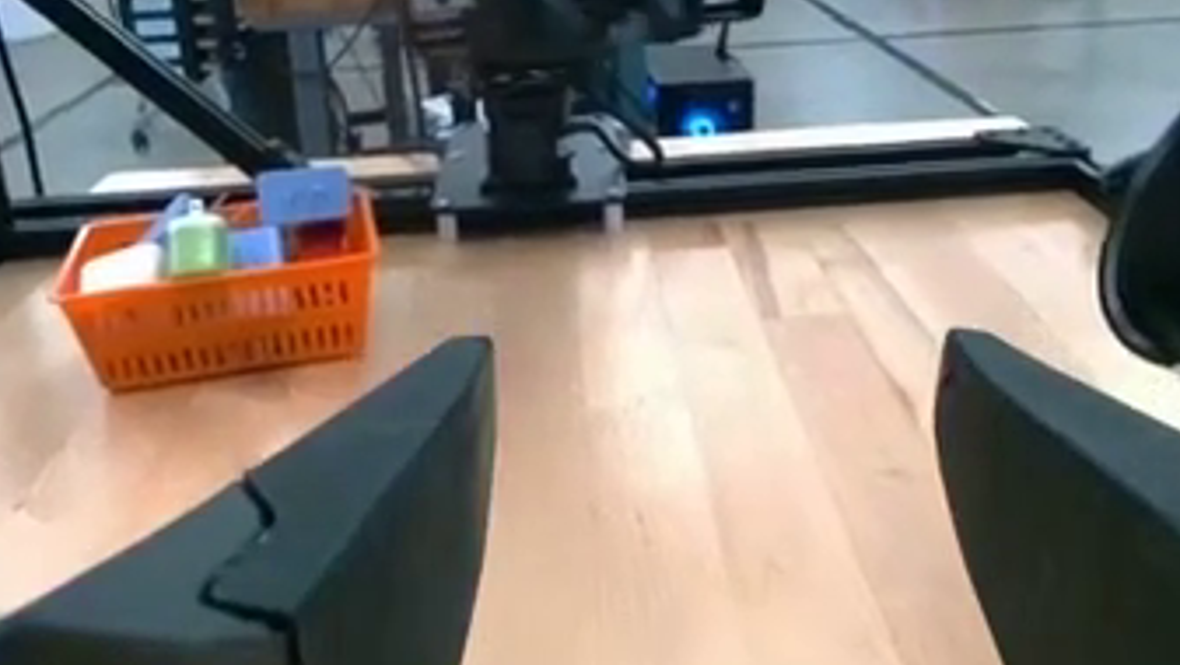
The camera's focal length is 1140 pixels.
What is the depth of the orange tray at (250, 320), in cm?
51.1
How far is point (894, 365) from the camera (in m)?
0.539
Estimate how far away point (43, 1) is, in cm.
70.1
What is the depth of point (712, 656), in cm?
36.0
